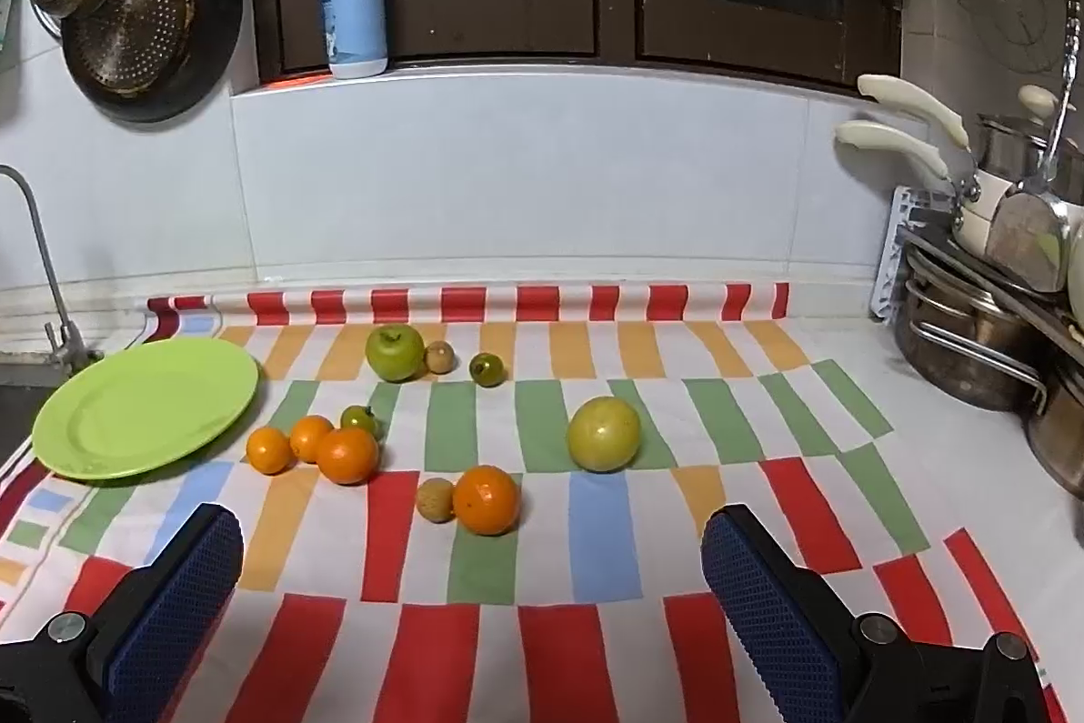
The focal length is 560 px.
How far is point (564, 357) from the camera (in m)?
0.504
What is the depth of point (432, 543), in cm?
31.7
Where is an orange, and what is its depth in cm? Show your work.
Pixel: (486, 497)
Edge pixels: (486, 465), (486, 535)
Span in pixels = 535 - 465 = 70 px
True span ~ 4.1 cm
Distance from the camera = focal length * true span / span in pixels = 560 * 4.1 / 70 = 32.8 cm
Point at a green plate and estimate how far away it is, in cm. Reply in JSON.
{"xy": [137, 411], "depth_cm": 43.1}
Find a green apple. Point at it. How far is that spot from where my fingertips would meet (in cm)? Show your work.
Where the fingertips would meet: at (476, 496), depth ~ 12.9 cm
Green apple: at (396, 349), depth ~ 45.5 cm
Ahead = object depth - fingertip depth = 45.5 - 12.9 = 32.6 cm
Right of the fingertips ~ -6.3 cm
Down from the fingertips ~ -3.0 cm
Straight-line distance = sqrt(ahead**2 + right**2 + down**2) = sqrt(32.6**2 + (-6.3)**2 + (-3.0)**2) = 33.3 cm
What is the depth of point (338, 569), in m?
0.298
